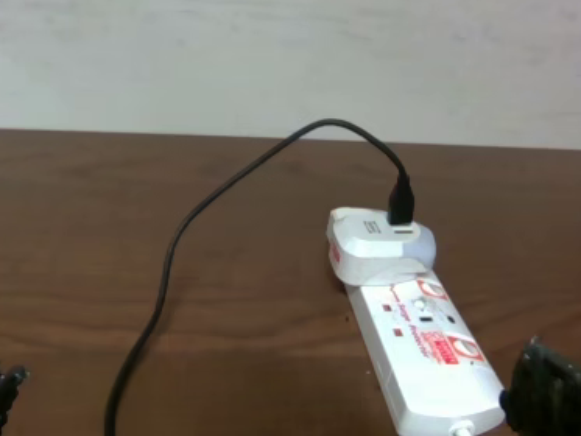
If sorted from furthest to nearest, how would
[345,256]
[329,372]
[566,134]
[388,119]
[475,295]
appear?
[566,134]
[388,119]
[475,295]
[345,256]
[329,372]

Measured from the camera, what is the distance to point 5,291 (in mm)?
340

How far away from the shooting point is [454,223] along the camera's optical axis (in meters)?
0.48

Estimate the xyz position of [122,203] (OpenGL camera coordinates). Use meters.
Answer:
(-0.156, 0.014, -0.455)

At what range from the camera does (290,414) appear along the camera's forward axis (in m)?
0.28

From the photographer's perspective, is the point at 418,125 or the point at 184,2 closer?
the point at 184,2

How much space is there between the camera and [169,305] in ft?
1.14

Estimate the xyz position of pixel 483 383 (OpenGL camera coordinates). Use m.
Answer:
(0.106, -0.092, -0.289)

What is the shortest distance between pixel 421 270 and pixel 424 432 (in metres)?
0.11

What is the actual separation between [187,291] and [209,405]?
0.10 m

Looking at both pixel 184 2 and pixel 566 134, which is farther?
pixel 566 134

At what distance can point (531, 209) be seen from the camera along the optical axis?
0.52 meters

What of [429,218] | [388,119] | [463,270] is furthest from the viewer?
[388,119]

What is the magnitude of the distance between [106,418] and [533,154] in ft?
1.90

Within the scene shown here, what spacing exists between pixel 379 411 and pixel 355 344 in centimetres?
5.2

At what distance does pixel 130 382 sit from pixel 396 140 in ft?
1.52

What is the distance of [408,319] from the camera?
0.32m

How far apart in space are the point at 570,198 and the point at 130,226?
1.464ft

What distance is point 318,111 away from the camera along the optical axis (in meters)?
0.61

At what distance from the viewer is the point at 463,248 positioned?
449mm

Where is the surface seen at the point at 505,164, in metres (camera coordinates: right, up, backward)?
(0.249, 0.063, -0.612)

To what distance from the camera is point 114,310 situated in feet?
1.11
